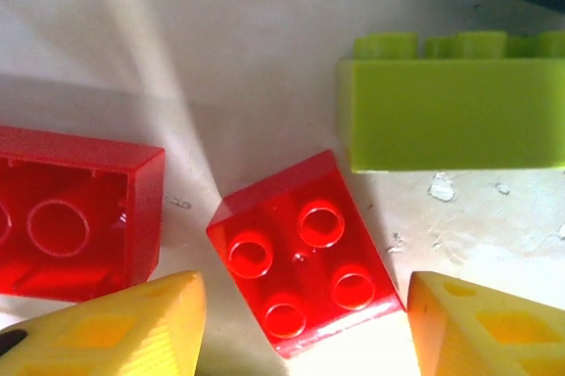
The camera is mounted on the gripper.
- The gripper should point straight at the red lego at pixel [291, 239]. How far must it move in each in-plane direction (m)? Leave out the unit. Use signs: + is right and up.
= (0.00, 0.02)
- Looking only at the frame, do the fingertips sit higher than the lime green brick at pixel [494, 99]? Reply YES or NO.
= NO
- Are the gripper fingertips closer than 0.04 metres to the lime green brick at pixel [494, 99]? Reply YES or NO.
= NO
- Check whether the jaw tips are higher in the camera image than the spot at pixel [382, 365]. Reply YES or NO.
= YES
